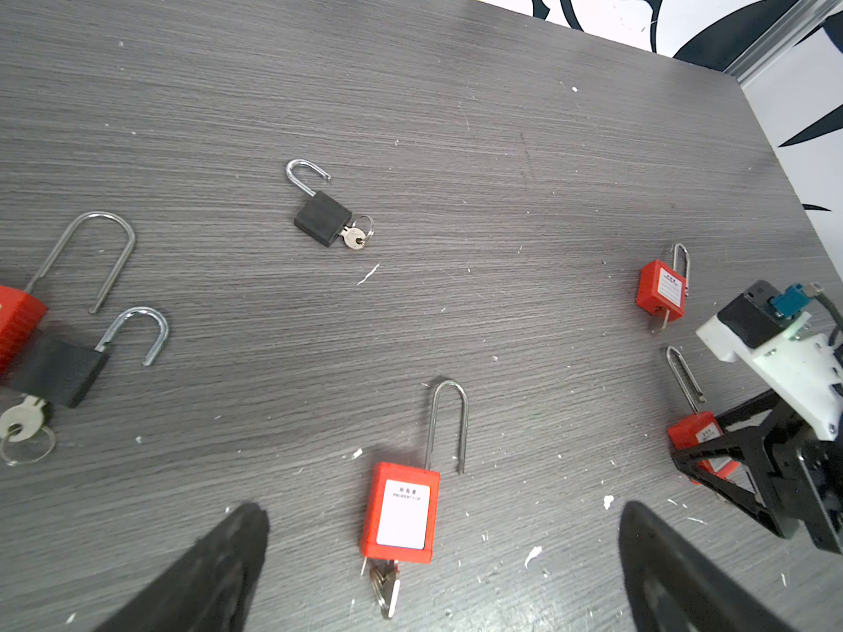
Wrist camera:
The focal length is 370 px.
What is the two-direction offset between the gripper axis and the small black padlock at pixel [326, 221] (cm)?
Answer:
Left: 7.6 cm / up: 2.6 cm
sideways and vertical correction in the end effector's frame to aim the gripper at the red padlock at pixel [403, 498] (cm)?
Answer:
Left: 1.8 cm / down: 9.7 cm
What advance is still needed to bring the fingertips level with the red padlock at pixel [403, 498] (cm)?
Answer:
8.5 cm
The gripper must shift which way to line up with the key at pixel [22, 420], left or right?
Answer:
Left
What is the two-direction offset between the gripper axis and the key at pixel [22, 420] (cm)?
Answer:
Left: 20.1 cm / down: 3.6 cm
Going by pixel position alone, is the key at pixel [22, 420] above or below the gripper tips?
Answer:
Above
